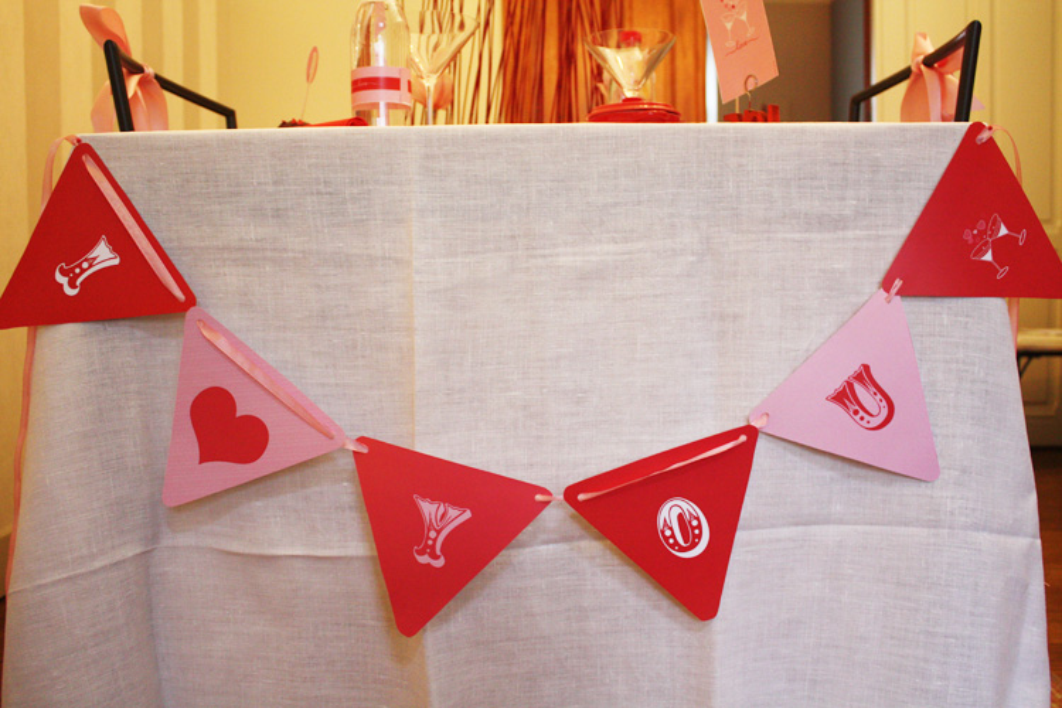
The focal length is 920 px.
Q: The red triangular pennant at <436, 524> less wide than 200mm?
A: yes
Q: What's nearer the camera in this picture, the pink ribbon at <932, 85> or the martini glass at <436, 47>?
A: the pink ribbon
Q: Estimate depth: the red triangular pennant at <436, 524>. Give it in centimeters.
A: 81.4cm
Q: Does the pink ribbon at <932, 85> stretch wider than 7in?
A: no
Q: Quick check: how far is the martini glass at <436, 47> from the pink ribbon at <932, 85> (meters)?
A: 0.582m
